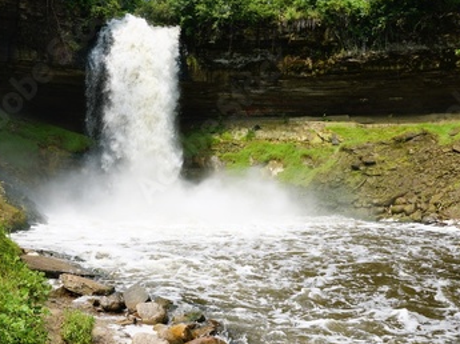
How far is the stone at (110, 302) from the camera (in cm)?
564.8
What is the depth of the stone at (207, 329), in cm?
516.4
